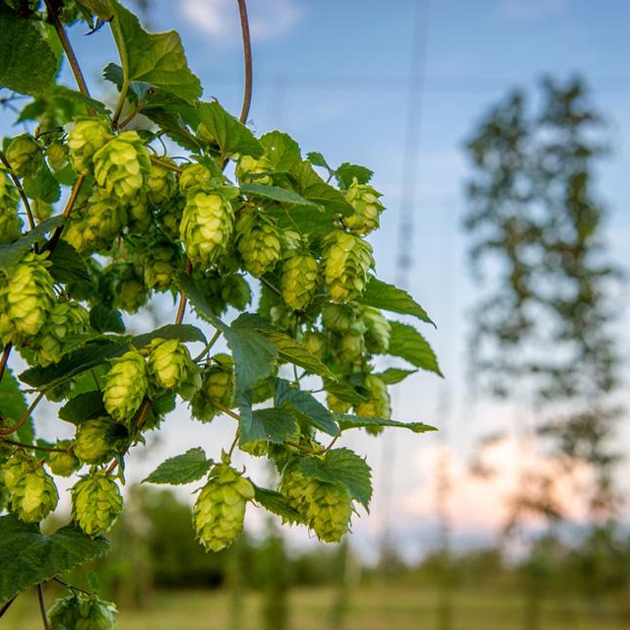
Question: If you measured straight from the green leaf @ x=18, y=559 to the pale yellow-green hop cone @ x=221, y=507 with a ruler, what would you get? Tell me briefly.
Answer: Just about 0.096 metres.

Question: depth from camera for the green leaf @ x=18, y=559
Tell me briefly.
Answer: Depth: 0.579 metres.

Question: Pixel x=22, y=3 from pixel x=25, y=19, distance? Tell me briefly.
Answer: Just about 0.009 metres.

Question: What's the z-distance of the pale yellow-green hop cone @ x=221, y=507 from the camera? Tell me briefly.
Answer: 0.578 metres, roughly.

Question: quick q: pixel x=22, y=3 under 1 metre from the cam?
Answer: yes

Question: How far away does pixel x=266, y=168 sit from the point where this was shot? Tell me briefly.
Answer: About 0.607 metres from the camera.

Question: i need the depth for pixel x=25, y=19
Tell me briefly.
Answer: 0.644 metres.

